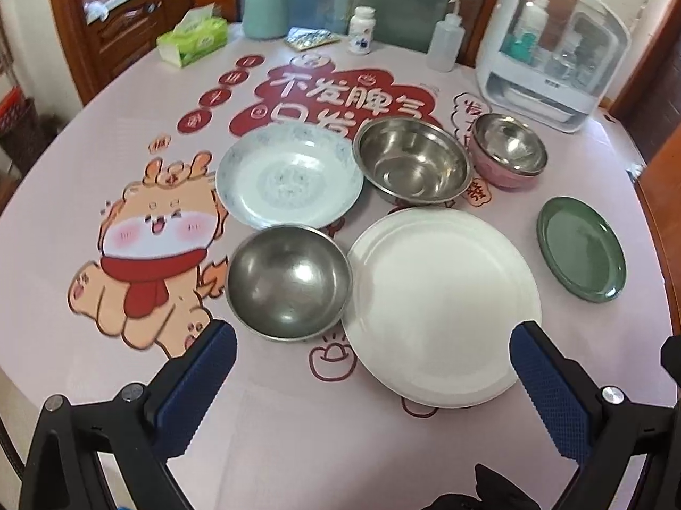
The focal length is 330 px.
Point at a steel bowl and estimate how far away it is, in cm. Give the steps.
Location: (290, 279)
Opposite edges: (227, 274), (350, 291)
Size in pixels = sqrt((350 - 227)^2 + (291 - 274)^2) = 124 px
True size ≈ 10.9 cm
Distance = focal length * true size / size in pixels = 330 * 10.9 / 124 = 29.0 cm
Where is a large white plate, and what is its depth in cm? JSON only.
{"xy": [443, 289], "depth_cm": 34.8}
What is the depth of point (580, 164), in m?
0.536
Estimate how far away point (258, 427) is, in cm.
24.3
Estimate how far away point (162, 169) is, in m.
0.380
